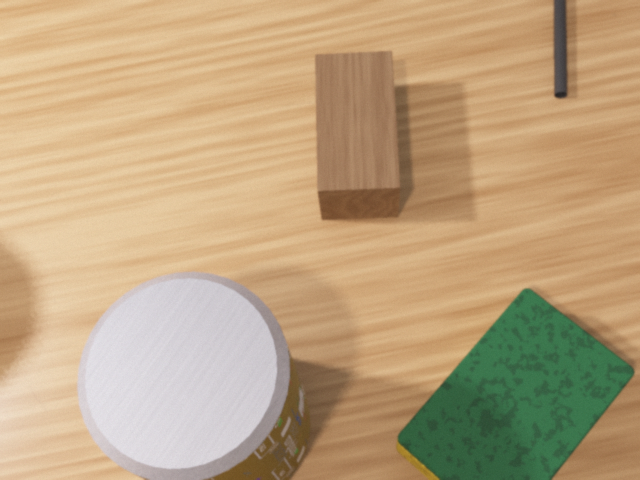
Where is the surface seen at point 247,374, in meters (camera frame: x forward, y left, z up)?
(0.292, 0.025, -0.046)

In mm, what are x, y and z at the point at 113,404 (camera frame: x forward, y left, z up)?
(291, 70, -56)

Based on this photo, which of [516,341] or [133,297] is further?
[516,341]

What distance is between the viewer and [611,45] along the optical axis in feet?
1.51

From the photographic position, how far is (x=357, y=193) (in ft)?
1.32

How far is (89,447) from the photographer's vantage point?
396mm

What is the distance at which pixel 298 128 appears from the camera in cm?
45.3

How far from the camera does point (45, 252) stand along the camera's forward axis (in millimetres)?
435

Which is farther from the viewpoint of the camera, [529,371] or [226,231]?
[226,231]

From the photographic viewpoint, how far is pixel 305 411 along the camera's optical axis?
1.189ft

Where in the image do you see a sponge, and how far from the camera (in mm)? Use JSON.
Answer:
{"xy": [516, 399], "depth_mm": 363}

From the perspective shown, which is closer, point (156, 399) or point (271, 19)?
point (156, 399)

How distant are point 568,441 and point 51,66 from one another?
33.1 centimetres

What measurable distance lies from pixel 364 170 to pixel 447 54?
0.338 feet

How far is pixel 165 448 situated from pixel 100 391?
0.100ft

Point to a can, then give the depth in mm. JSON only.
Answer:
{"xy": [193, 383], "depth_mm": 292}

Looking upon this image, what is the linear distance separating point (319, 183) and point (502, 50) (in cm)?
13.8

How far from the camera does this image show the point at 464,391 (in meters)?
0.37

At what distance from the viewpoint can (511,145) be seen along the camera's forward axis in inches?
17.39
